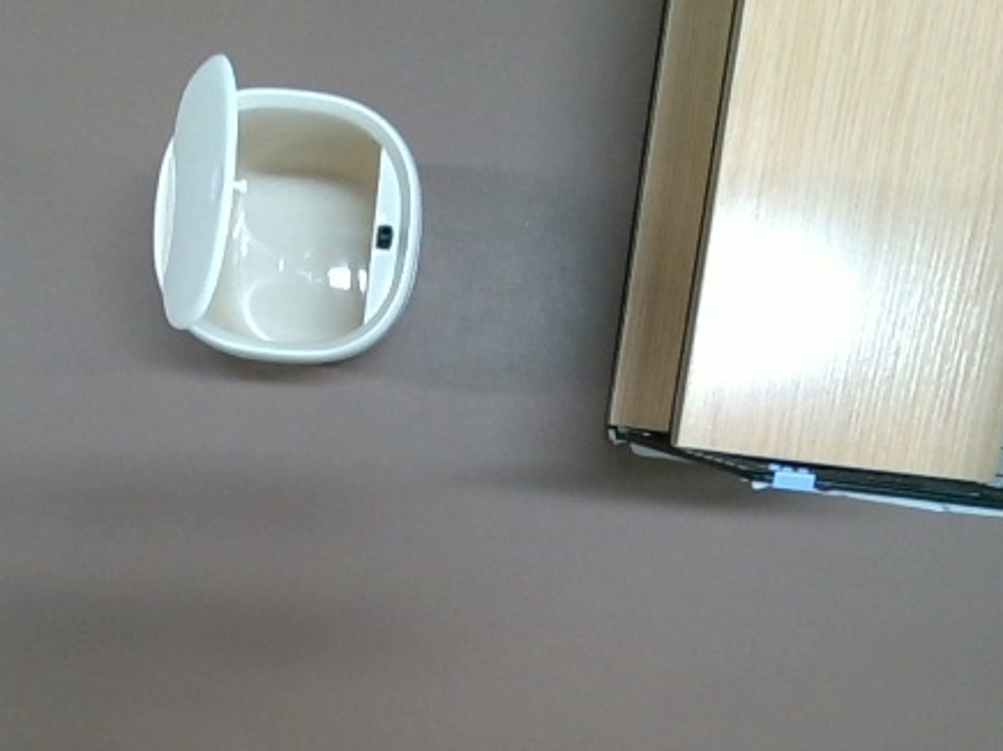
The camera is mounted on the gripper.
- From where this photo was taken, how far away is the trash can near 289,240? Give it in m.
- 0.566 metres
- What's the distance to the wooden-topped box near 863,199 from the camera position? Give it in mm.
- 404 millimetres
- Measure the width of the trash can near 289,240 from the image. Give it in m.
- 0.134 metres
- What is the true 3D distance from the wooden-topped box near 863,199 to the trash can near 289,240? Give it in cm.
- 32.6 centimetres
